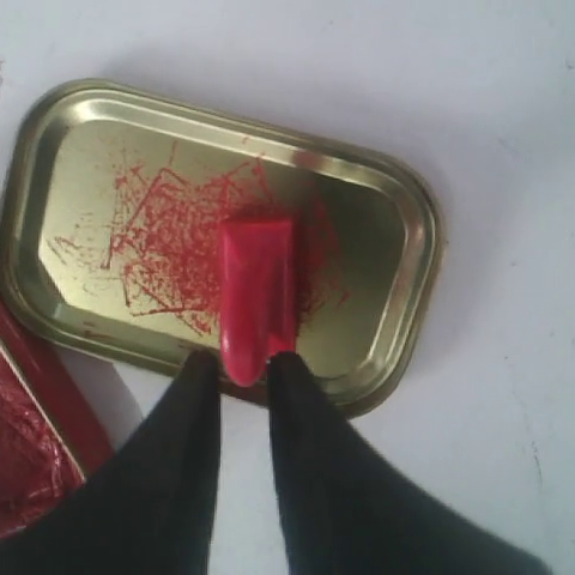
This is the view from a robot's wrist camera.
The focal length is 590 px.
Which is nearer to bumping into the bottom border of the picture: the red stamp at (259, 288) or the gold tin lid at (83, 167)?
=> The red stamp
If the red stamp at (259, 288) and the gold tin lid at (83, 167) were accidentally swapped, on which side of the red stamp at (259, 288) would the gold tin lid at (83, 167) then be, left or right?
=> Right
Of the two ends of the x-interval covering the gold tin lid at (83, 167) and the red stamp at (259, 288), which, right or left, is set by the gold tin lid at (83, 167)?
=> Left
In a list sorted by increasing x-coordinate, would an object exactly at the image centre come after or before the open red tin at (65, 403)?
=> After
